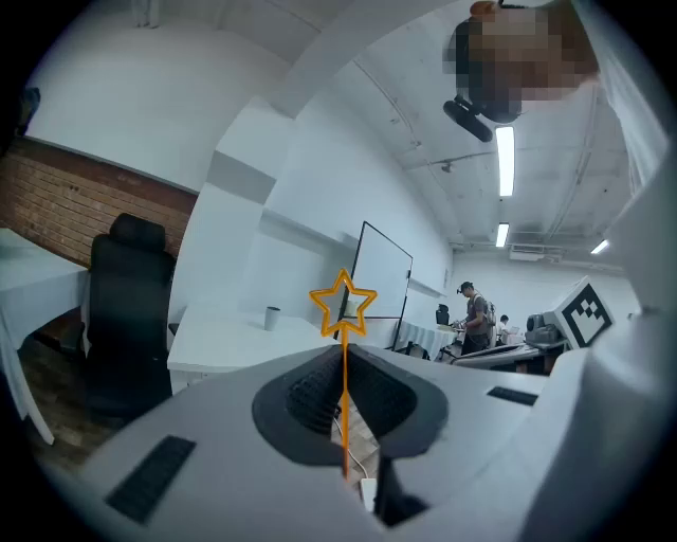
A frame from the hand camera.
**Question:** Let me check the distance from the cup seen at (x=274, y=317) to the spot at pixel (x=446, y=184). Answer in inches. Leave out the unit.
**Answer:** 124.7

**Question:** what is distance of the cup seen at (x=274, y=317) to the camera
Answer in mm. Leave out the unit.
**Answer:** 776

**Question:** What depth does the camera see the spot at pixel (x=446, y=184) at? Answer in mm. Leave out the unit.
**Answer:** 2291

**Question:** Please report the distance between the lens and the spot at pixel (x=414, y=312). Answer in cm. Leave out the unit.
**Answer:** 294.0

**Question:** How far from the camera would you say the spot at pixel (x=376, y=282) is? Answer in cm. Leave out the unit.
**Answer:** 159.2

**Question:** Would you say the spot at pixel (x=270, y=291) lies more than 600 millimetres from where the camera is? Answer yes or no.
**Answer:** yes

